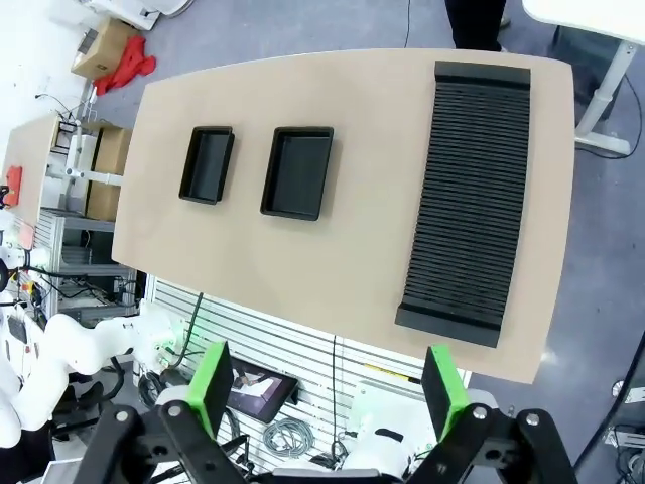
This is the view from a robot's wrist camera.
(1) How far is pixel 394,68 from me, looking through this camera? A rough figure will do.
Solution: 26 inches
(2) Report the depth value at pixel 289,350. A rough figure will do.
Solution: 35 inches
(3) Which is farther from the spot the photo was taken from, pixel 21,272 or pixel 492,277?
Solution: pixel 21,272
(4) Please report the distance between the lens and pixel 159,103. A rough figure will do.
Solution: 38 inches
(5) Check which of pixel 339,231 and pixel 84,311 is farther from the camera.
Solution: pixel 84,311
